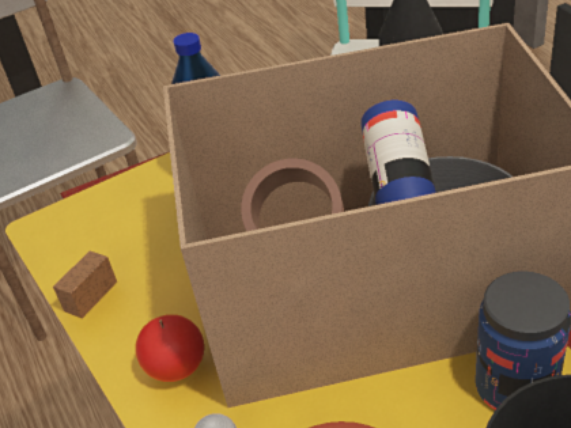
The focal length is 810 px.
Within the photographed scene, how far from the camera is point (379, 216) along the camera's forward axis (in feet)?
2.235

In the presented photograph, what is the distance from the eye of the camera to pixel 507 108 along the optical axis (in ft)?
3.030

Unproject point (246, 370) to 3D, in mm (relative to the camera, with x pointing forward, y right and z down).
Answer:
(777, -37, 151)

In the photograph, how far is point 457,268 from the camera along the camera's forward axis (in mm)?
737

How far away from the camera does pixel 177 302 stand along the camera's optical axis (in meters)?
0.932

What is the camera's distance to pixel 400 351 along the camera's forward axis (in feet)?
2.621

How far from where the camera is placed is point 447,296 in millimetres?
760

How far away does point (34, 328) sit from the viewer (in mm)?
2156

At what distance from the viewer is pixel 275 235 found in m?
0.675

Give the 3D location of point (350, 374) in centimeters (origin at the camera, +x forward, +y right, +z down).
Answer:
(80.8, 6.5, 16.2)
